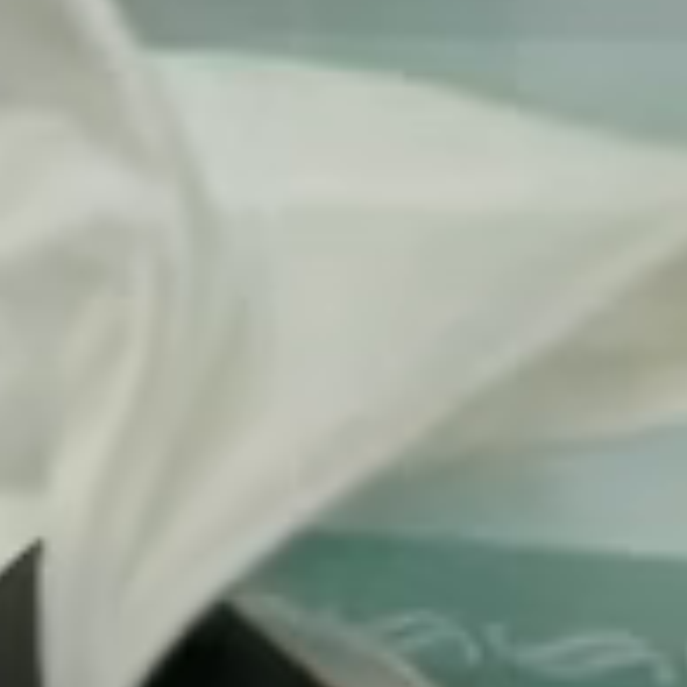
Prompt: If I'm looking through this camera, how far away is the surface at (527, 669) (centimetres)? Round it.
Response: roughly 30 cm

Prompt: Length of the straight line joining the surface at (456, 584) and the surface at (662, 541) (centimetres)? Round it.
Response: roughly 4 cm

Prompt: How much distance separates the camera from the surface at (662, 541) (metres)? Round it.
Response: roughly 0.28 m

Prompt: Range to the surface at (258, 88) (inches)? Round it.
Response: roughly 12 in

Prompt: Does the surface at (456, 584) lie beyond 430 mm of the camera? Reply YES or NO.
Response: NO

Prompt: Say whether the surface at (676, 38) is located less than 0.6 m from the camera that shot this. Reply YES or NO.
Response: YES

